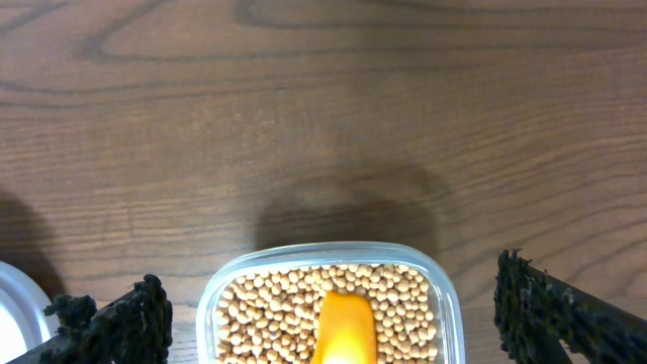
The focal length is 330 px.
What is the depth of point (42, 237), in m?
0.28
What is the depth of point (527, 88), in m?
0.26
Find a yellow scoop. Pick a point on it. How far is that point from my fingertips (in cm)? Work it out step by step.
Where the fingertips would meet: pixel (319, 300), depth ~ 9.5 cm
Yellow scoop: pixel (347, 347), depth ~ 18.5 cm
Forward = object depth - fingertip depth = 18.5 - 9.5 = 9.0 cm
Right of the fingertips ~ 1.5 cm
Down from the fingertips ~ 6.0 cm
Straight-line distance = sqrt(forward**2 + right**2 + down**2) = sqrt(9.0**2 + 1.5**2 + 6.0**2) = 10.9 cm
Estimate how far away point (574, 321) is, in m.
0.07
